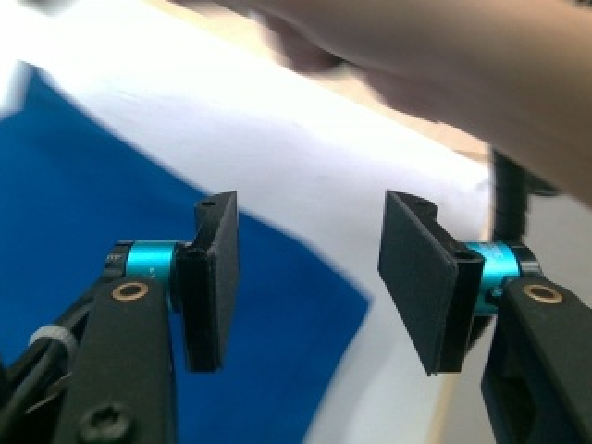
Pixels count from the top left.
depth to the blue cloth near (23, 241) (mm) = 176
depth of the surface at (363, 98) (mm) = 346
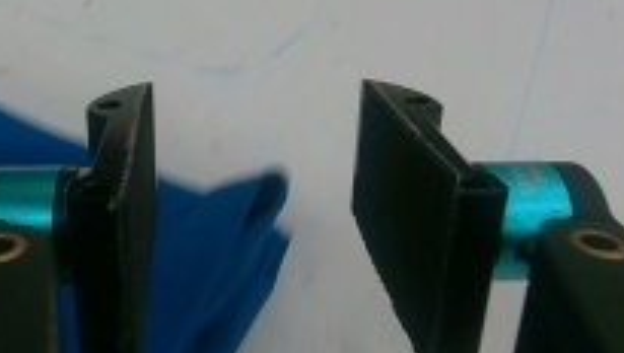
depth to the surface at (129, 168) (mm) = 83
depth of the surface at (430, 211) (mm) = 90
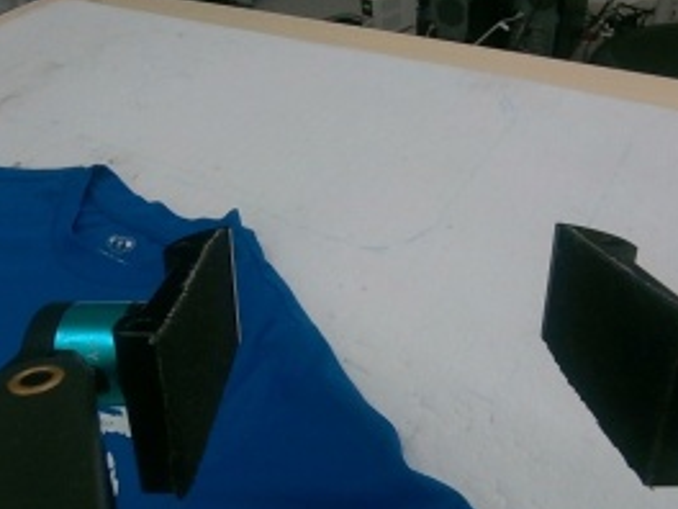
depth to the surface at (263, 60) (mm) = 481
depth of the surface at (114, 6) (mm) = 646
